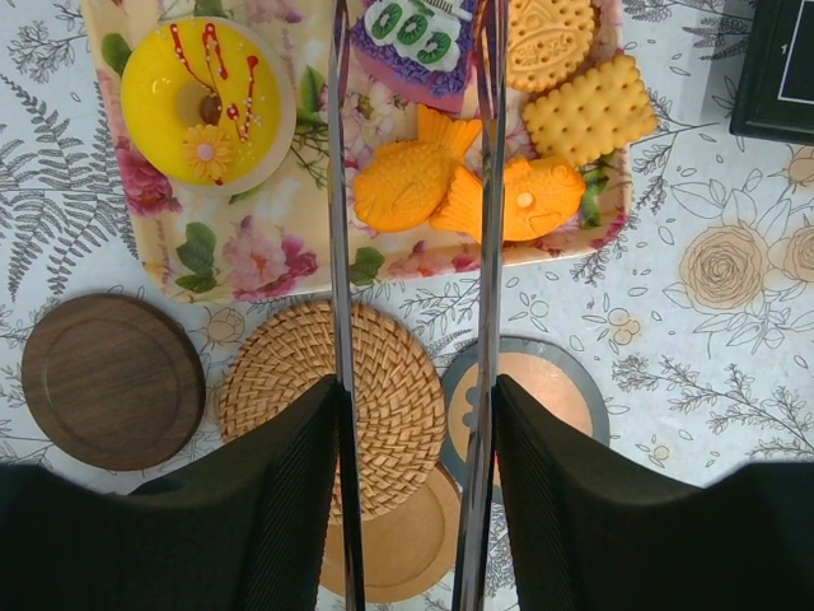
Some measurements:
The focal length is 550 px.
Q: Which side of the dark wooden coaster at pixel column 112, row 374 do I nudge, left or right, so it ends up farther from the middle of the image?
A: right
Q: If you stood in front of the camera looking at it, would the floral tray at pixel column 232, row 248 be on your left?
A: no
